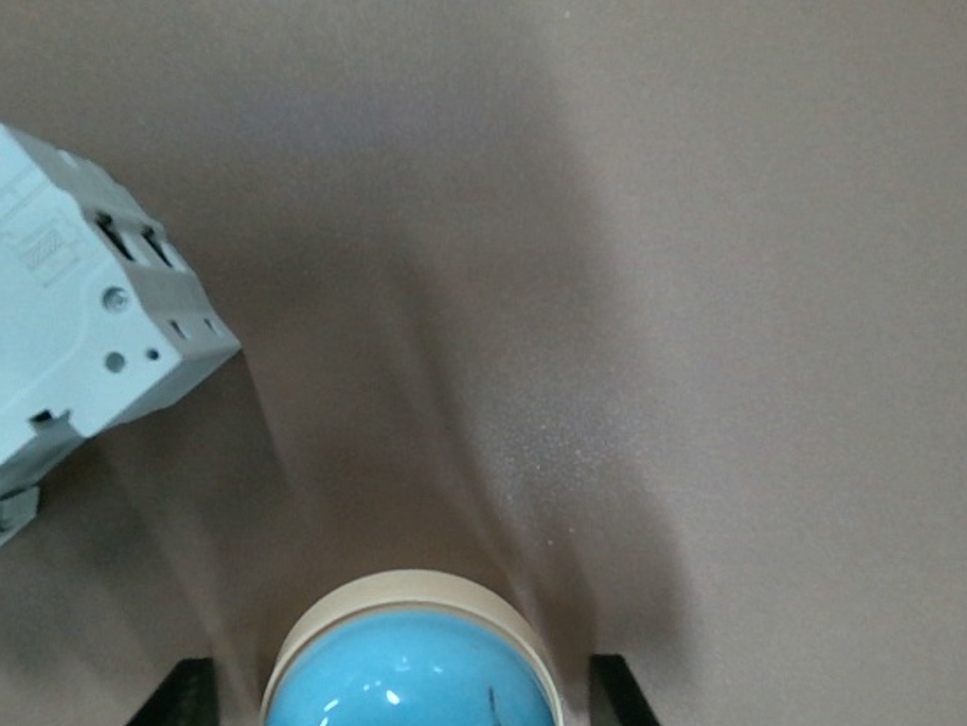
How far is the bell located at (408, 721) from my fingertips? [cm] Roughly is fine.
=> around 5cm
